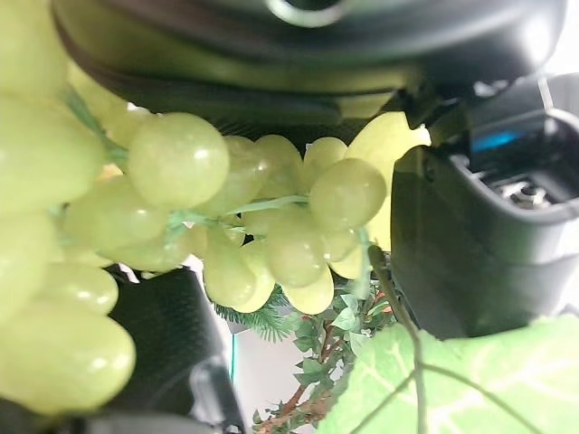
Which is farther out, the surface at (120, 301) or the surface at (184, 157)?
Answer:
the surface at (120, 301)
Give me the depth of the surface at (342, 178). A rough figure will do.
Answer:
8 cm
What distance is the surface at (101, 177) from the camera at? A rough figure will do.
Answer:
7 cm
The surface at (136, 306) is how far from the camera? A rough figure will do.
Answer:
11 cm
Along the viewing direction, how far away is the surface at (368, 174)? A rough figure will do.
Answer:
8 cm
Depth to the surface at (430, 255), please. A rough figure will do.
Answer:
7 cm
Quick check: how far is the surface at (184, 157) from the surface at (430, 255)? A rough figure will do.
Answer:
6 cm
